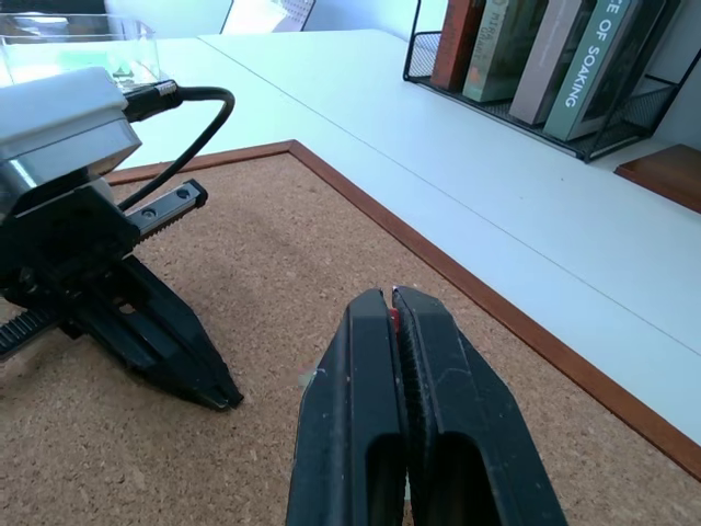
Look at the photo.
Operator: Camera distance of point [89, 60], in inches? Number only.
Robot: 18.4
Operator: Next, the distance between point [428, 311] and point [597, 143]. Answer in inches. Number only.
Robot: 19.2
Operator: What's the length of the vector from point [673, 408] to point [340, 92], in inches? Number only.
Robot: 18.5
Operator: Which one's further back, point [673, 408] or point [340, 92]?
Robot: point [340, 92]
